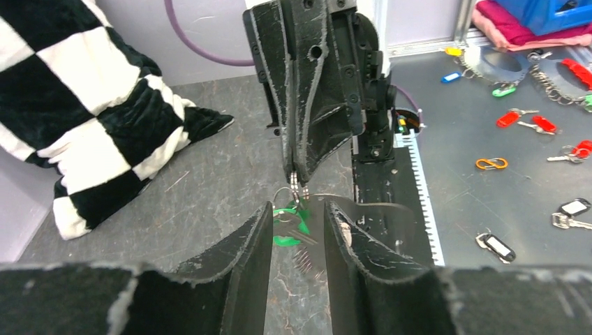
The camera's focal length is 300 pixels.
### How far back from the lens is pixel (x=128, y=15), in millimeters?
797 mm.

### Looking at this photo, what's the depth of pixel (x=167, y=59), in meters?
About 0.895 m.

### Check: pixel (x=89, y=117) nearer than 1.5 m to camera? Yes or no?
Yes

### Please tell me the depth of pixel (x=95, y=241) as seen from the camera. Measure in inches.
Maybe 24.3 in.

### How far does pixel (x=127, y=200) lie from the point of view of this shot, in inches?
Roughly 25.8 in.

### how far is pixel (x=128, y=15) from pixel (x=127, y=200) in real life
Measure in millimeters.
507 mm

